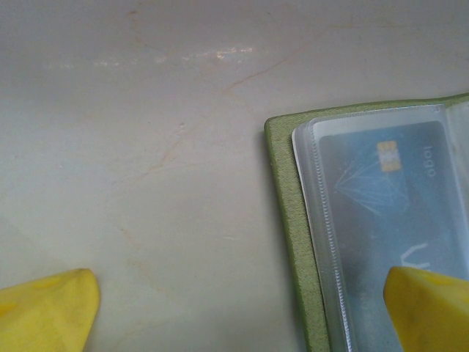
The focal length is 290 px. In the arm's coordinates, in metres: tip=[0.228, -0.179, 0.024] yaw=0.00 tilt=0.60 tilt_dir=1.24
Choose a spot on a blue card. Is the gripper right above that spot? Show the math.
Blue card: pixel (382, 183)
Going straight down, the gripper lands at: (233, 276)
Gap right in the image ≈ 0.053 m
Gap up in the image ≈ 0.032 m
Image right, in the arm's axes = (cos(yaw), sin(yaw)) = (cos(0.00), sin(0.00)) = (1.000, 0.000)
Image up, in the arm's axes = (-sin(yaw), cos(yaw)) = (0.000, 1.000)
Move = gap right * image right + gap up * image up = 0.053 * (1.000, 0.000) + 0.032 * (0.000, 1.000) = (0.053, 0.032) m
Target = tip + move = (0.228, -0.179) + (0.053, 0.032) = (0.281, -0.147) m
Length of the move = sqrt(0.053^2 + 0.032^2) = 0.062 m
Lined up (within 0.02 m)? 0.062 >= 0.02, so no
